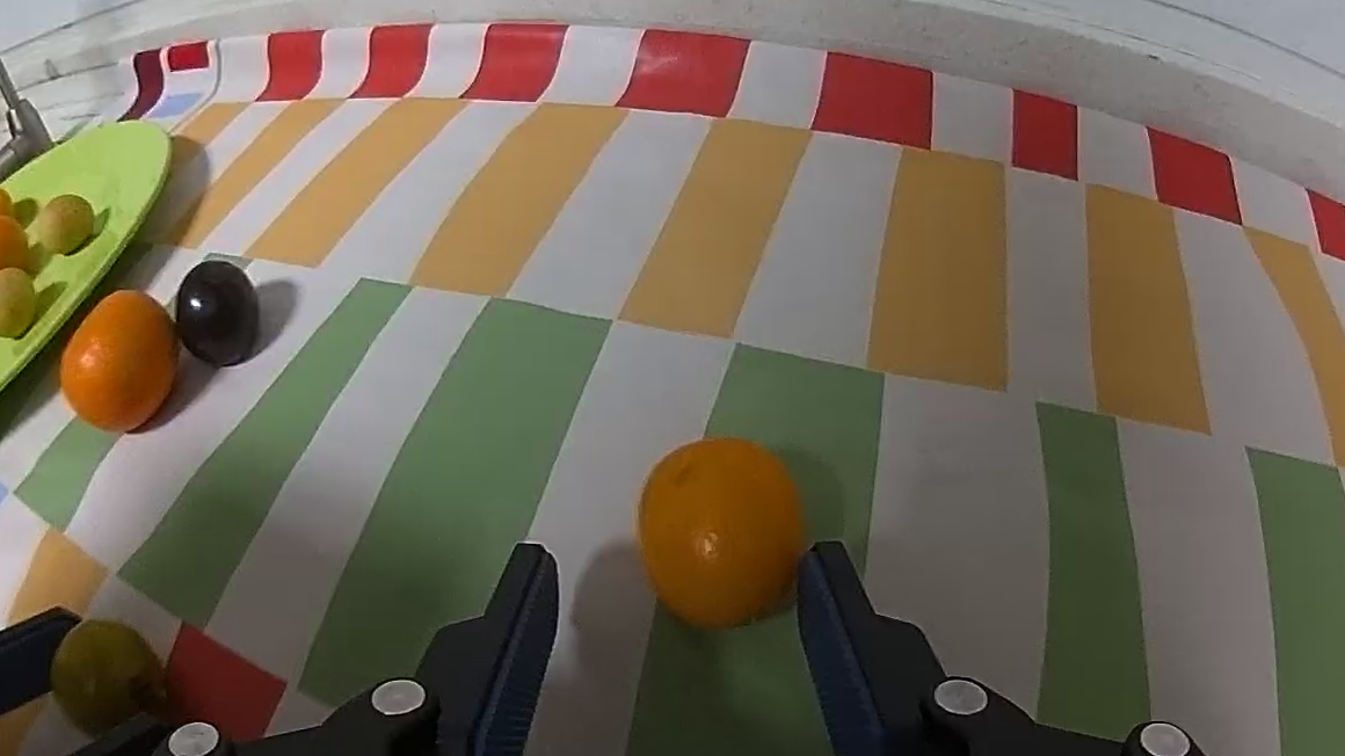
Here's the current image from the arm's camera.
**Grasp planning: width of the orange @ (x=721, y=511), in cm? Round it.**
It's about 3 cm across.

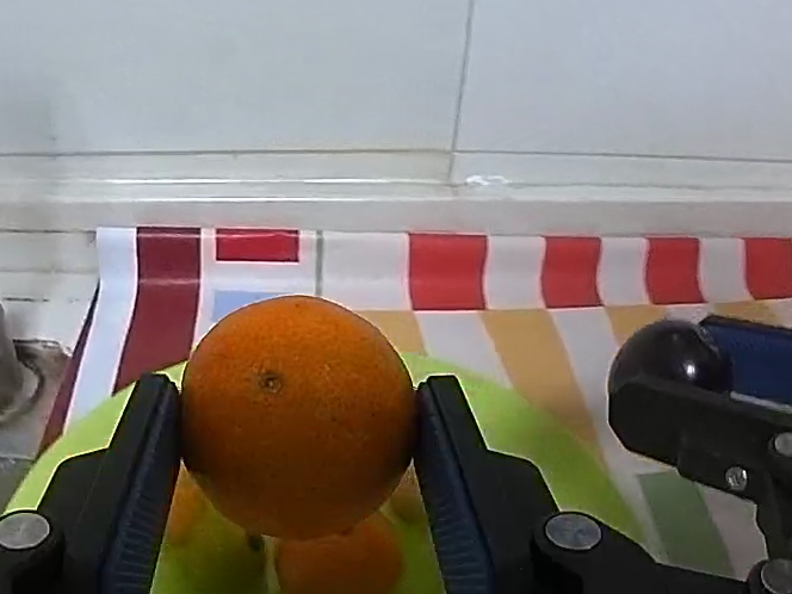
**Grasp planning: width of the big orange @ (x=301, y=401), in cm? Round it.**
It's about 4 cm across.

